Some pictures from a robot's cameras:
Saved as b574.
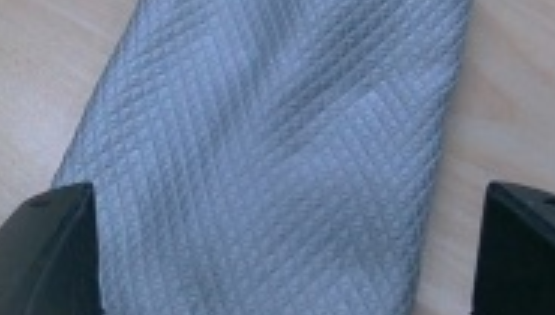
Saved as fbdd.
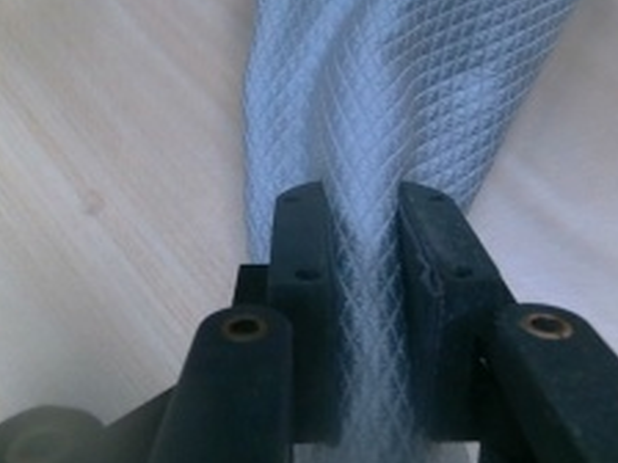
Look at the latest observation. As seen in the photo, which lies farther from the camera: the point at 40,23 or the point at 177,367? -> The point at 40,23
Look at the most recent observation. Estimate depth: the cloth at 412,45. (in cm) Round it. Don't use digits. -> Ten centimetres
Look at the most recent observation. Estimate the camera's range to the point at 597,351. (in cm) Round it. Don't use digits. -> Six centimetres
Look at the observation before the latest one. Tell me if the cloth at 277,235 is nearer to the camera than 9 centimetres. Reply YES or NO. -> NO
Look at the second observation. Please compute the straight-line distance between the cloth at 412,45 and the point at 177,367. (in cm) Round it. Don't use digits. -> Eight centimetres
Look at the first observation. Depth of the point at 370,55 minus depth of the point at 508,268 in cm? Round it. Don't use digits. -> Six centimetres
